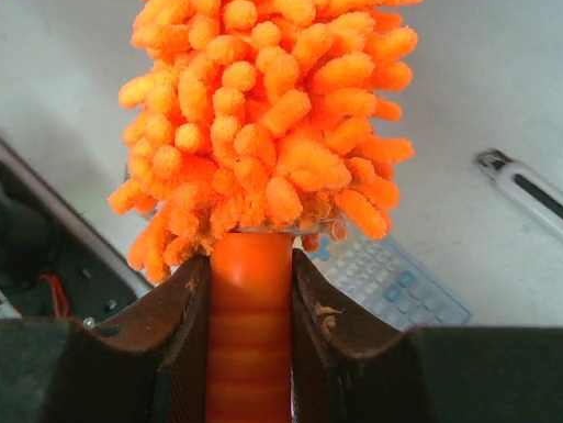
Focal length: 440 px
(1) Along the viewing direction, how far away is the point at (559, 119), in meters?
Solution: Approx. 0.338 m
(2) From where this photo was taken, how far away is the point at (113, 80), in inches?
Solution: Approx. 15.5 in
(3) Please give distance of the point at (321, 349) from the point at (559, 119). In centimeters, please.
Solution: Approx. 35.0 cm
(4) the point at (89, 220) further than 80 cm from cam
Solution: Nope
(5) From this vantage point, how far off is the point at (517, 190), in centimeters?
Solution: Approx. 31.5 cm
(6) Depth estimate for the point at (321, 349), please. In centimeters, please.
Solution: Approx. 7.0 cm
